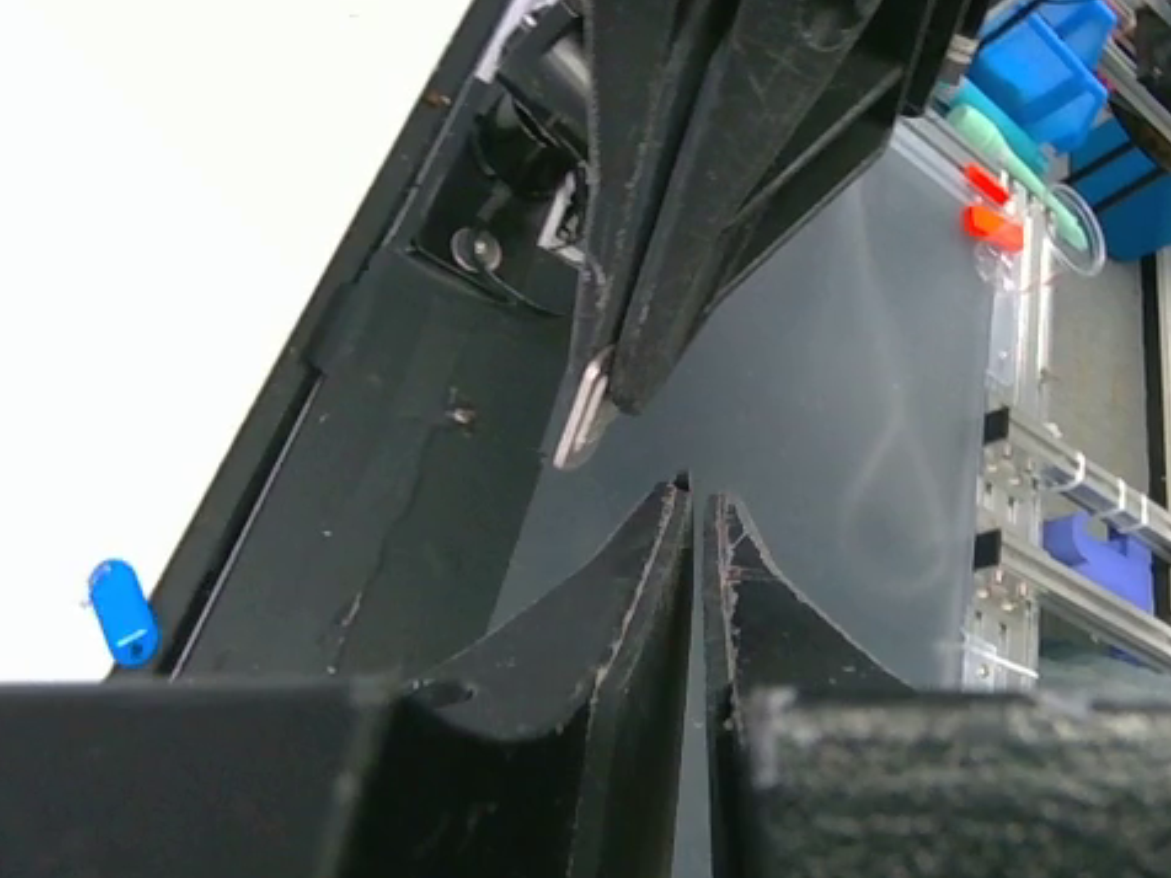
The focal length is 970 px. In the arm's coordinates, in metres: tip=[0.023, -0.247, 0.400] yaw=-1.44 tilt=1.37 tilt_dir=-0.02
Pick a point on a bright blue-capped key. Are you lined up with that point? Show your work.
Bright blue-capped key: at (129, 623)
Where the gripper would land if lowered straight down: (201, 714)
Gap right in the picture ~ -0.038 m
Gap up in the picture ~ 0.035 m
Picture right, in the arm's axes = (cos(yaw), sin(yaw)) = (cos(-1.44), sin(-1.44)) = (0.130, -0.991)
Picture up, in the arm's axes = (-sin(yaw), cos(yaw)) = (0.991, 0.130)
Move = gap right * picture right + gap up * picture up = -0.038 * (0.130, -0.991) + 0.035 * (0.991, 0.130) = (0.030, 0.042) m
Goal = tip + move = (0.023, -0.247) + (0.030, 0.042) = (0.053, -0.205) m
Length of the move = sqrt(0.030**2 + 0.042**2) = 0.052 m
Lined up (within 0.02 m)? 0.052 >= 0.02, so no
